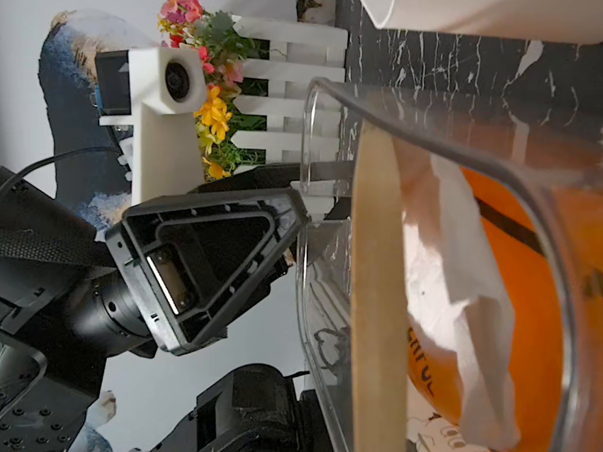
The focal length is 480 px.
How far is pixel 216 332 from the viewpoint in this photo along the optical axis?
253 millimetres

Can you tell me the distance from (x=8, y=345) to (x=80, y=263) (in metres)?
0.065

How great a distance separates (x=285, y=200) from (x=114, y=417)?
645 millimetres

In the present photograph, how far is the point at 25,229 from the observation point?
299mm

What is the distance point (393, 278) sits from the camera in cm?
7.0

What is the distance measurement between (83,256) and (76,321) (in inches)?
1.74

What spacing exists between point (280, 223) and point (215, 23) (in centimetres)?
34.7

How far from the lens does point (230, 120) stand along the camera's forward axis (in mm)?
535

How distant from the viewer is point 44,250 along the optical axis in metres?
0.302

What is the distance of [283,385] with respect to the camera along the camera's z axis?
444 millimetres

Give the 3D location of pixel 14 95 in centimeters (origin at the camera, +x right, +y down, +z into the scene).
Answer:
(-32.4, -14.3, 61.8)

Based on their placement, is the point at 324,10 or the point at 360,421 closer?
the point at 360,421

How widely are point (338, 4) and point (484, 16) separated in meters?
0.439

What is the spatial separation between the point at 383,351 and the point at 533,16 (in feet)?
0.459

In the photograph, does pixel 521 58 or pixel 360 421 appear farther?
pixel 521 58

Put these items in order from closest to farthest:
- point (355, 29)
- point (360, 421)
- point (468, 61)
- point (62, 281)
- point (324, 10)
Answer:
point (360, 421), point (468, 61), point (62, 281), point (355, 29), point (324, 10)

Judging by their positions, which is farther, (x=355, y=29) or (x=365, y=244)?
(x=355, y=29)

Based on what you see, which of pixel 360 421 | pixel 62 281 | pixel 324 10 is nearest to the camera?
pixel 360 421

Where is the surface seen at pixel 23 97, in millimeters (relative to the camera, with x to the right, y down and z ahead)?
(-316, -142, 619)

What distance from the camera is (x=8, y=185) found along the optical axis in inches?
11.52

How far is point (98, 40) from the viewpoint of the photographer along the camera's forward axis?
0.615 metres

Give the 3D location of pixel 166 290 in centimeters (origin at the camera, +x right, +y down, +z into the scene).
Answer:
(-6.2, 2.9, 24.4)

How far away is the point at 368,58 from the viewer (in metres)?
0.456
